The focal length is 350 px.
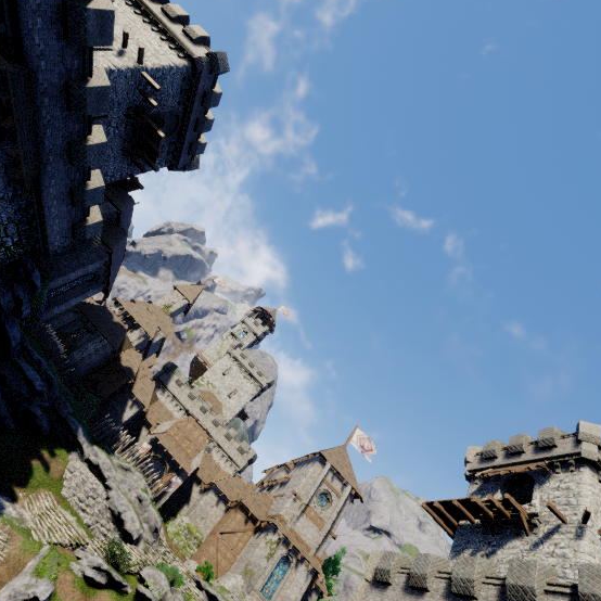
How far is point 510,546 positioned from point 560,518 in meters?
3.95

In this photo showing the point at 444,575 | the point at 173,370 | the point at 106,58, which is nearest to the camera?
the point at 444,575

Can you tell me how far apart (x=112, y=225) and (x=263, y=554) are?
107 ft

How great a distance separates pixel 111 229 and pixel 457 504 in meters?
36.2

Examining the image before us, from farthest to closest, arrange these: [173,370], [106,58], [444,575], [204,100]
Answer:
1. [173,370]
2. [204,100]
3. [106,58]
4. [444,575]

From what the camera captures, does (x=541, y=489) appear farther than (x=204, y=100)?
No

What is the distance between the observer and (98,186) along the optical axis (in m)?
19.9

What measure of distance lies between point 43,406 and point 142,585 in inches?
554

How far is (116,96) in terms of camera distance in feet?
79.4

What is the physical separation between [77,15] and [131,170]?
19.1 metres

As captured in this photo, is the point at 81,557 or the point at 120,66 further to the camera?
the point at 120,66

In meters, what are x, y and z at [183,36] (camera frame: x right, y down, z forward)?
(-9.41, -20.91, 28.03)

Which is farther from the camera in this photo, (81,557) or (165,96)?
(165,96)

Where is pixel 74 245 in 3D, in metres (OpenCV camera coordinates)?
(-15.32, -3.65, 22.73)

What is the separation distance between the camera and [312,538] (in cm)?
3426

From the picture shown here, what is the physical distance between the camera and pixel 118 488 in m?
26.5

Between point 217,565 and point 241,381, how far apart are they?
37.4 meters

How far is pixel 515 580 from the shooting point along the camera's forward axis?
15.3m

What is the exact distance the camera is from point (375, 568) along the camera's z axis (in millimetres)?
22589

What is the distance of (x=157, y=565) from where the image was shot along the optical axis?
864 inches

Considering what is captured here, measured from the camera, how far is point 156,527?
2741 cm

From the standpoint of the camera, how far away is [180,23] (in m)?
28.8

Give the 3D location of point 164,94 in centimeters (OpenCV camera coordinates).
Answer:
(-1082, -1606, 2740)
